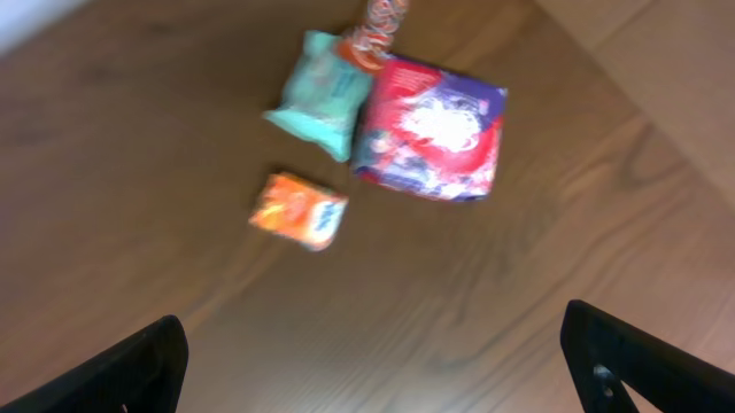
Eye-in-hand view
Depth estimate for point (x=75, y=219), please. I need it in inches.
14.3 in.
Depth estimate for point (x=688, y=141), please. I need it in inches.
18.0 in.
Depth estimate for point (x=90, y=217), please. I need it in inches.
14.4 in.
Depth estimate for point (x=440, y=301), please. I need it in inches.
15.4 in.
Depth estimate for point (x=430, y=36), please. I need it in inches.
17.4 in.
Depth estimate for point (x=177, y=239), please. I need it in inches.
14.6 in.
